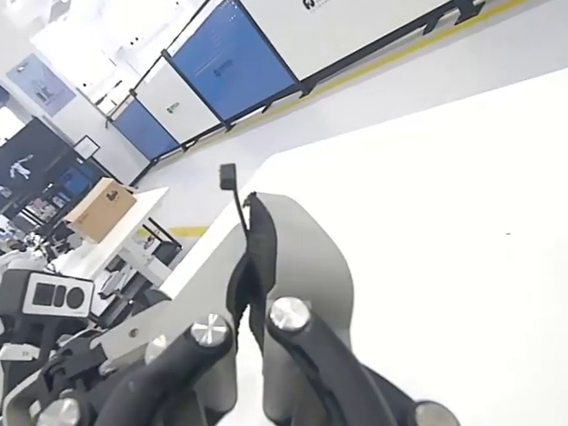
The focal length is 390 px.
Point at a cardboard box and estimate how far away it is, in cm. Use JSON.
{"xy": [108, 202], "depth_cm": 168.6}
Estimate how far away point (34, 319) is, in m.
0.28
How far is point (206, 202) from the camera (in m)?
2.77
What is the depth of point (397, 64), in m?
2.18
